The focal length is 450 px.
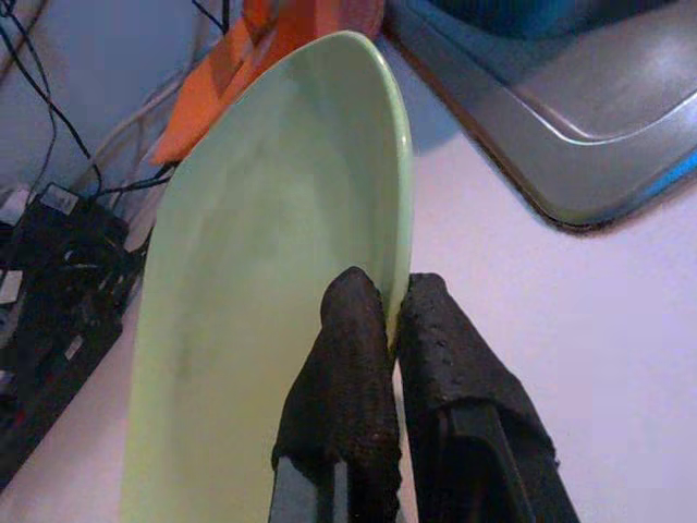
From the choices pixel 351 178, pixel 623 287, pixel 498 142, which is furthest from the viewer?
pixel 498 142

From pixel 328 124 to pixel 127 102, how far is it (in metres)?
0.490

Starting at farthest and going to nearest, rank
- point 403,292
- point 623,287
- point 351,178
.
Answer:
point 351,178, point 623,287, point 403,292

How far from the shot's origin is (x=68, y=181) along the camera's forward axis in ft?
1.930

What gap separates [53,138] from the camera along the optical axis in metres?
0.552

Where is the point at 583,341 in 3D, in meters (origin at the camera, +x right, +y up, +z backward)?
(0.065, -0.022, -0.120)

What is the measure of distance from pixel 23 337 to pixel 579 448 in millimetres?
444

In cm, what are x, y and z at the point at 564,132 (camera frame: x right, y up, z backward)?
(7.7, 4.7, -15.5)

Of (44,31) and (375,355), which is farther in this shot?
(44,31)

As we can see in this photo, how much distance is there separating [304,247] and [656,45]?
0.140 metres

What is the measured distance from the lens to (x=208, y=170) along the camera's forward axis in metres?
0.230

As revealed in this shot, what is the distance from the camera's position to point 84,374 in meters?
0.417

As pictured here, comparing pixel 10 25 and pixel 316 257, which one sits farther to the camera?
pixel 10 25

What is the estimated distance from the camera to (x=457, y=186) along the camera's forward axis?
17.8 centimetres

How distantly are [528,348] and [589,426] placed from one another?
0.088 feet

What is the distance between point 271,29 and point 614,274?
0.801ft

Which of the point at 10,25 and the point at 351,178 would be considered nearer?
the point at 351,178

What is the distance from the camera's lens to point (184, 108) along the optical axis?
40.9 centimetres

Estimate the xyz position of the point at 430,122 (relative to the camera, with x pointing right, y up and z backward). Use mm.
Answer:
(40, 69, -215)

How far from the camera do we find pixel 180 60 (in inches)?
20.23

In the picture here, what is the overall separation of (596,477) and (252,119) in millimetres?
182

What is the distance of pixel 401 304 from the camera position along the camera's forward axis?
0.281 feet

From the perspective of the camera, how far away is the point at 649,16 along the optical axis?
0.507 feet
